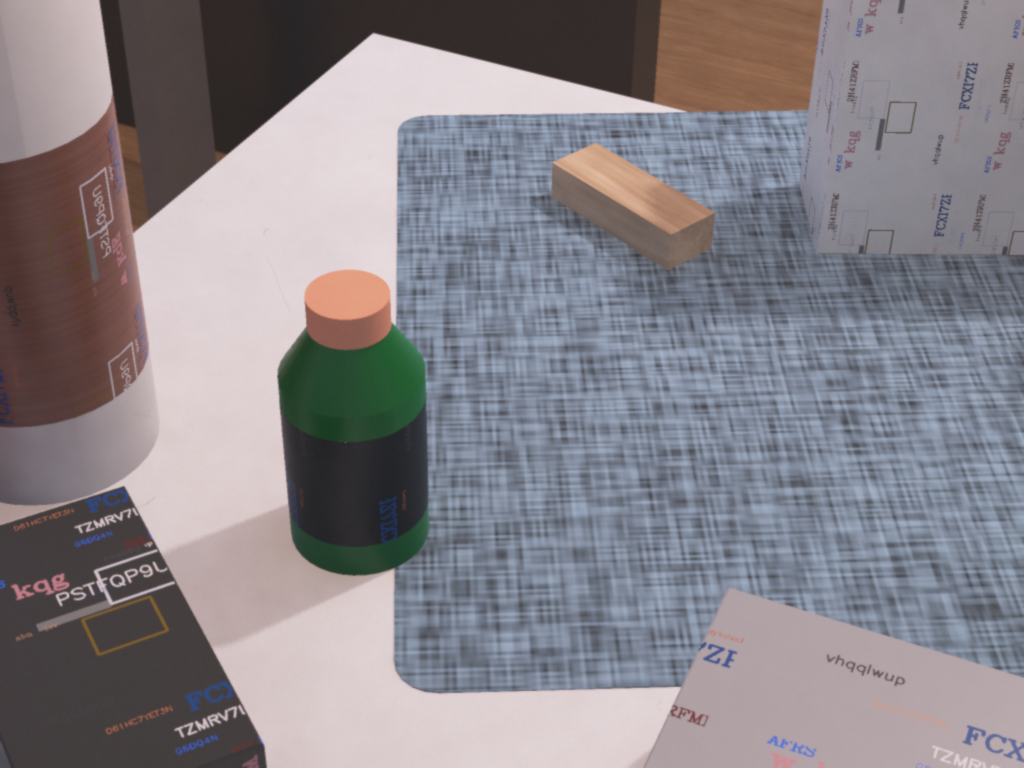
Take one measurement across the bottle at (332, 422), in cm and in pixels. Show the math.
Physical span ~ 5.2 cm
Edge pixels: (281, 424), (426, 420)
Span in the image = sqrt((426 - 281)**2 + (424 - 420)**2) = 145 px
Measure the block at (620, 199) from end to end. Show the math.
Physical span ~ 8.8 cm
Edge pixels: (555, 161), (706, 250)
Span in the image = sqrt((706 - 555)**2 + (250 - 161)**2) = 175 px
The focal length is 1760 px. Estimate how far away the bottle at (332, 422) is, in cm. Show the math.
Distance from the camera = focal length * physical span / span in the image = 1760 * 5.2 / 145 = 63.1 cm
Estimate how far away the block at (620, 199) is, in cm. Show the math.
Distance from the camera = focal length * physical span / span in the image = 1760 * 8.8 / 175 = 88.5 cm
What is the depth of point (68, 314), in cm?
64.5
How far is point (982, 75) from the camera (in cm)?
77.6
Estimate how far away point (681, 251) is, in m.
0.82
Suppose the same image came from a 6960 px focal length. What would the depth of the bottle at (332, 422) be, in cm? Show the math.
Distance from the camera = focal length * physical span / span in the image = 6960 * 5.2 / 145 = 249.6 cm
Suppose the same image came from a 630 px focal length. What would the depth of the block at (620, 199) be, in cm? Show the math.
Distance from the camera = focal length * physical span / span in the image = 630 * 8.8 / 175 = 31.7 cm
